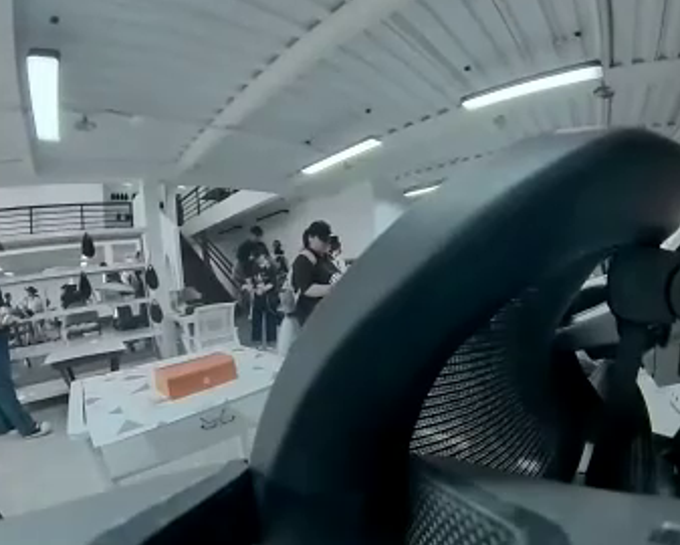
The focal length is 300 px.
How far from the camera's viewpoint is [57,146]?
254.4cm

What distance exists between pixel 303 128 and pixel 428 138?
1.76m

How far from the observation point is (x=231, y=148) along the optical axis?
3816 millimetres

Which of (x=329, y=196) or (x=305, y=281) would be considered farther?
(x=329, y=196)

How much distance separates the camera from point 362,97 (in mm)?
3002

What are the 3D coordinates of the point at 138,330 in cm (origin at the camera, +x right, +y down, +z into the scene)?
(-269.7, 73.5, 353.6)

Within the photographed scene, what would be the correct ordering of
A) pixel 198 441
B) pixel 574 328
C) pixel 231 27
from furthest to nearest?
pixel 231 27 → pixel 198 441 → pixel 574 328

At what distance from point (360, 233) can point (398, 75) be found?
276.3 centimetres

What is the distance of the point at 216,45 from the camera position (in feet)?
6.32

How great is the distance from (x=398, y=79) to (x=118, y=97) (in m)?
2.59

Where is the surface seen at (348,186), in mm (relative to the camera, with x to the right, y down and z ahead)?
(147, -1484, 5221)

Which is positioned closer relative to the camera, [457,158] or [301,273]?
[301,273]

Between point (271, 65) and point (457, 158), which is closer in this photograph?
point (271, 65)

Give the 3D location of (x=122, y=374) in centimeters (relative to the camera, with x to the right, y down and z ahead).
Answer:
(-91.2, 41.6, 105.2)

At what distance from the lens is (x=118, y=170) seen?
3.39 m

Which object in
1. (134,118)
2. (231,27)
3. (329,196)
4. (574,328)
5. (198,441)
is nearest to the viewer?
(574,328)

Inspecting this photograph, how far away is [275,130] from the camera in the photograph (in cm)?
346.4

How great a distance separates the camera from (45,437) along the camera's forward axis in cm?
179.9

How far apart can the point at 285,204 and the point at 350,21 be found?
13.355 ft

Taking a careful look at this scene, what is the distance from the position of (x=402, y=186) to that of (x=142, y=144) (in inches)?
162.41

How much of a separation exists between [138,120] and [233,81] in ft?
2.96

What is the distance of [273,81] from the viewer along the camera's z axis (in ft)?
7.53

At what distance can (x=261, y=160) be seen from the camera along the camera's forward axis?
14.459 ft
